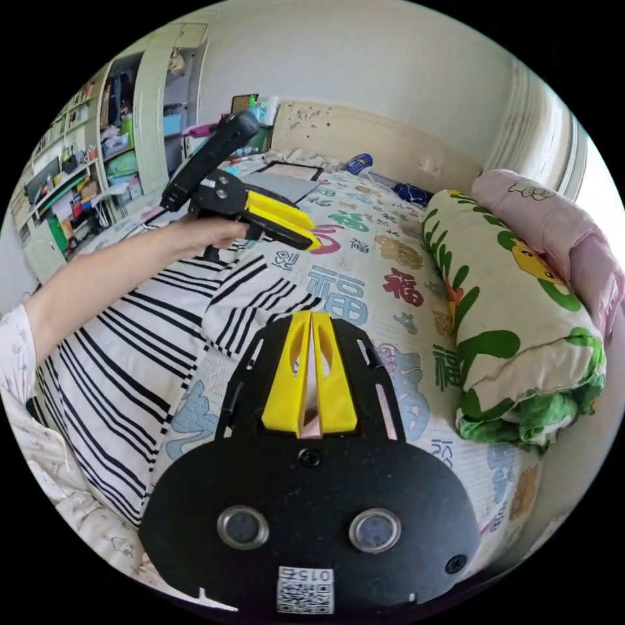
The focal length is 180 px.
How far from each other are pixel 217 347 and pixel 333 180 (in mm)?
1233

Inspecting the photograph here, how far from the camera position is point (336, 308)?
36.7 centimetres

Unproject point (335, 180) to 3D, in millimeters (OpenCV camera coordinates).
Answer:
(165, -903, 1012)

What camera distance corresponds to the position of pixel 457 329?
338 millimetres

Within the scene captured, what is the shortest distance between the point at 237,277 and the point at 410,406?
16.55 inches

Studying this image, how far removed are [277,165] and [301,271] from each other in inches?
49.53

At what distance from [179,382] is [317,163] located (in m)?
1.644

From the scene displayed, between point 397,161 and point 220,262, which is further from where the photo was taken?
point 397,161

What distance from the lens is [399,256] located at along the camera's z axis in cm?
54.7

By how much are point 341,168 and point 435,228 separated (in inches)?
48.16

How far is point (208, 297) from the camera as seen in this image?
1.073 feet

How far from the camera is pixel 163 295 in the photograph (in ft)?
1.008

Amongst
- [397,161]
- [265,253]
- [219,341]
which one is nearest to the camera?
[219,341]

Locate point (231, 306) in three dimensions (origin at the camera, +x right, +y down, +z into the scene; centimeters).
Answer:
(-14.8, -1.9, 32.5)

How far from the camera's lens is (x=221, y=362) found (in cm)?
26.5

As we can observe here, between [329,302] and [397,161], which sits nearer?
[329,302]

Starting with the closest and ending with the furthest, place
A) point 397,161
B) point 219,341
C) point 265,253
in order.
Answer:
point 219,341 < point 265,253 < point 397,161

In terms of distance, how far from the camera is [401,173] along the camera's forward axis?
1.217m

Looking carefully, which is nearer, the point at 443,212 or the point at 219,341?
the point at 219,341

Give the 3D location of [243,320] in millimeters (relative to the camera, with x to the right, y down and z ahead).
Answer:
(-119, 6, 312)

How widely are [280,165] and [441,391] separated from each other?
62.90 inches

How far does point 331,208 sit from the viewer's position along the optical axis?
67.9cm

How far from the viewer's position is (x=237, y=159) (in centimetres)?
108.7
